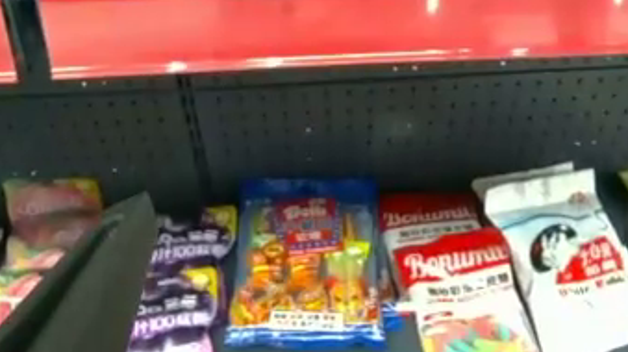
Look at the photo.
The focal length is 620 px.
Input: To pick up the lower-shelf snack bags, how wide is it across? Tell me briefly.
Output: Approximately 6.1 inches.
Input: Let me know the depth of the lower-shelf snack bags. Tell me briefly.
Output: 26.5 inches.
